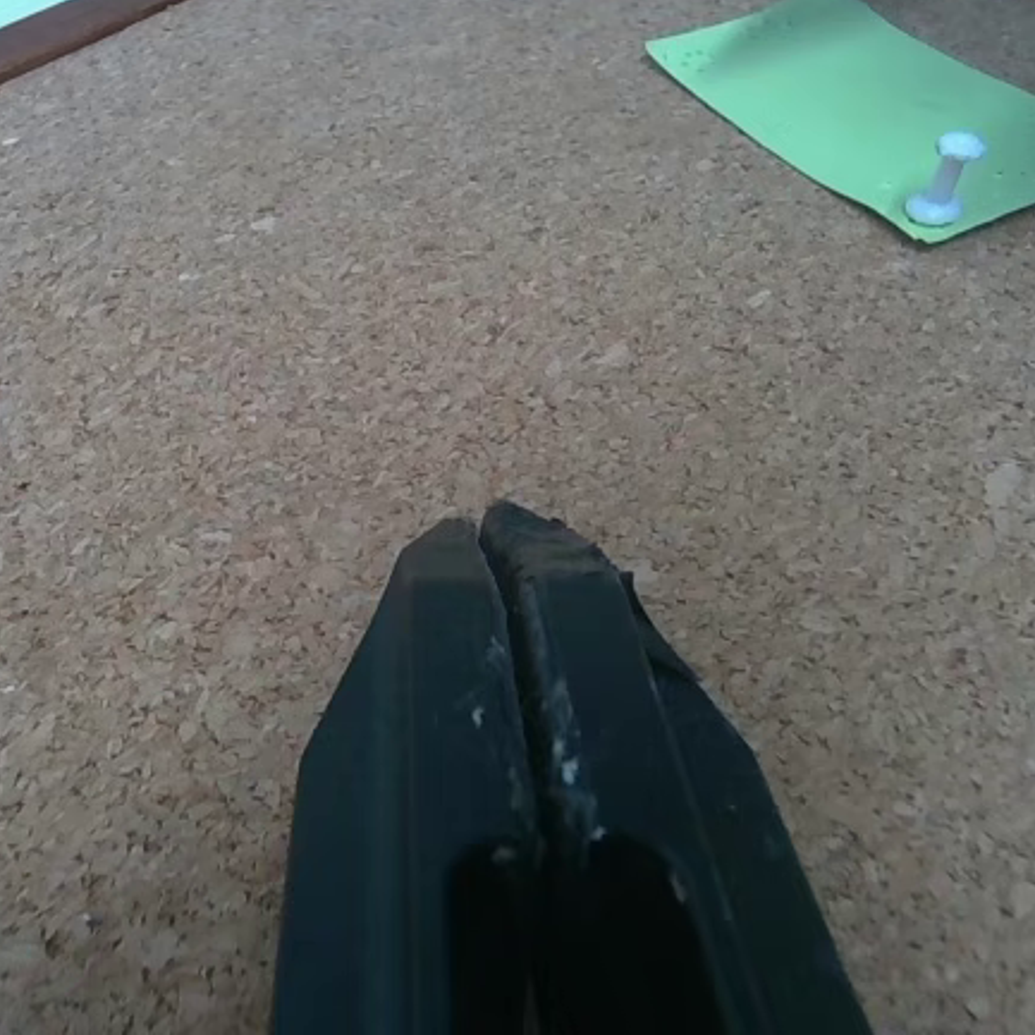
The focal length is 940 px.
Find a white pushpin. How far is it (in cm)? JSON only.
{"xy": [938, 204], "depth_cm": 14.4}
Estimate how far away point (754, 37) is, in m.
0.186
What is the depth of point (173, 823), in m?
0.092
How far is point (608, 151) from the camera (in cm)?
16.4
